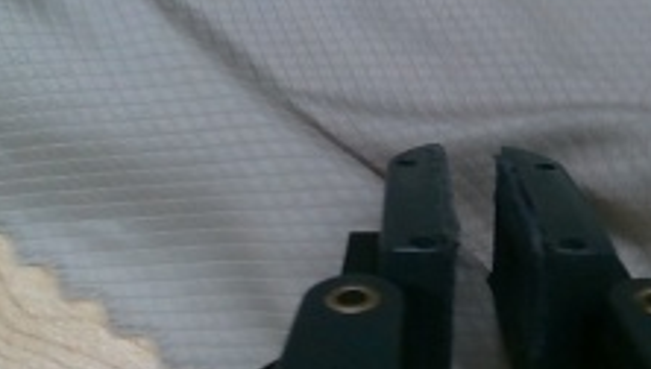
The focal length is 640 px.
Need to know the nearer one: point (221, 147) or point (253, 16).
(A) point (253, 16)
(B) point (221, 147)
B
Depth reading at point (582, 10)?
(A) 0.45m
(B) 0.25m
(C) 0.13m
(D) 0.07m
C
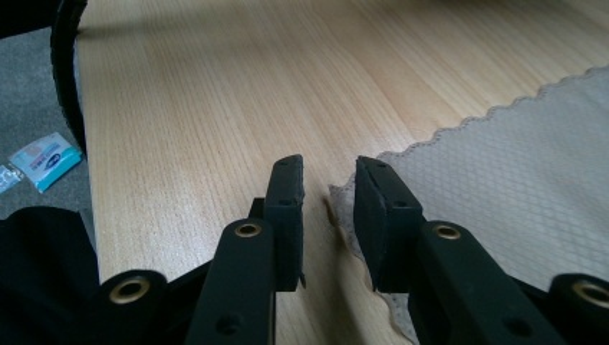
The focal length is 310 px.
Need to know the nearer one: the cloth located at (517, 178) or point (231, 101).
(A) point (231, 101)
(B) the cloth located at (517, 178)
B
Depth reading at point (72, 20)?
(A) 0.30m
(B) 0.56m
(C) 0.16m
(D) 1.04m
C
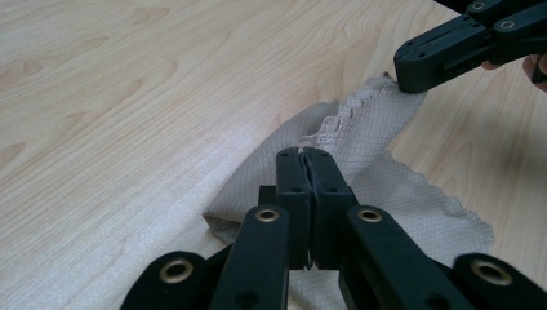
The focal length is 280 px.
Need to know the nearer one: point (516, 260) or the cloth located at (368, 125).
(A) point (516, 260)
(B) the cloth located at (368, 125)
B
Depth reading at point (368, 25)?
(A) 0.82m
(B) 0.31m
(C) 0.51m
B
